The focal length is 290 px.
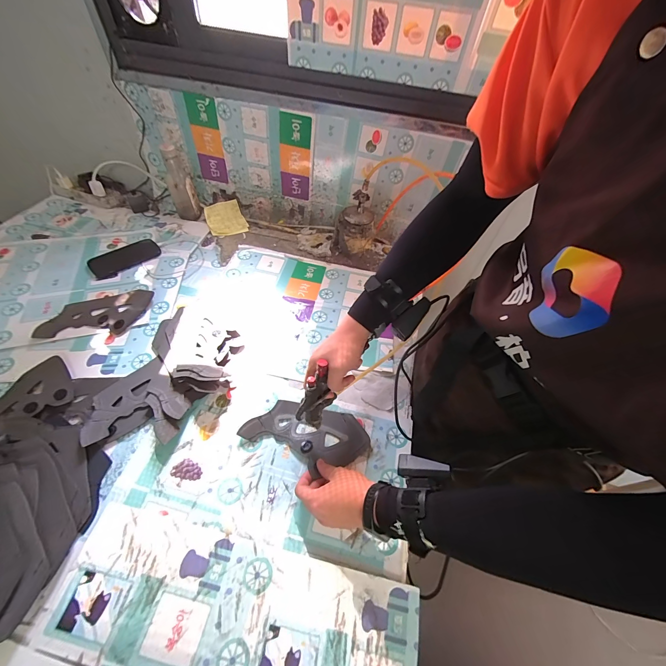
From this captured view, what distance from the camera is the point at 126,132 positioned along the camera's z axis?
2.984 feet

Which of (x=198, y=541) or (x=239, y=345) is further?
(x=239, y=345)

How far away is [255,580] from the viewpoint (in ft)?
1.317

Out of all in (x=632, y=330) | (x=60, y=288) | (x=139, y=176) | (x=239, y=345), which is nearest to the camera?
(x=632, y=330)

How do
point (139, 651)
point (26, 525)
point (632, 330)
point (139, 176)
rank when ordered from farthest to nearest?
point (139, 176) → point (26, 525) → point (139, 651) → point (632, 330)

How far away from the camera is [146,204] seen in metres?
0.968

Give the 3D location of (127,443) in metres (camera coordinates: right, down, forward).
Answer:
(-0.364, 0.196, 0.505)

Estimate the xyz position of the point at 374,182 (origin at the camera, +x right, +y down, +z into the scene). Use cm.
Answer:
(12.0, -43.2, 82.1)

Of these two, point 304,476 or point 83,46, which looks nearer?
point 304,476

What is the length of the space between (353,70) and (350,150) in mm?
162

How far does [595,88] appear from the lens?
0.639 feet

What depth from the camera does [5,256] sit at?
776mm

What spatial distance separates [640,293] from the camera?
0.183 metres

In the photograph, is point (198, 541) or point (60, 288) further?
point (60, 288)

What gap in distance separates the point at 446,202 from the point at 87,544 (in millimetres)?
703

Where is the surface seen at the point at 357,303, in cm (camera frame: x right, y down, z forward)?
(3.8, -4.6, 44.7)

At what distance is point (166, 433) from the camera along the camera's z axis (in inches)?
19.48

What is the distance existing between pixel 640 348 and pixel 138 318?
32.00 inches

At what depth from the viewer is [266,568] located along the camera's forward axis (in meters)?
0.409

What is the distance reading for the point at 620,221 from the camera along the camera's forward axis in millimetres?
190

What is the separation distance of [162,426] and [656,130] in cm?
65.6

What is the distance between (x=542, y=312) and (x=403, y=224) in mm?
737

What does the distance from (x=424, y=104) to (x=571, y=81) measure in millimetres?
592
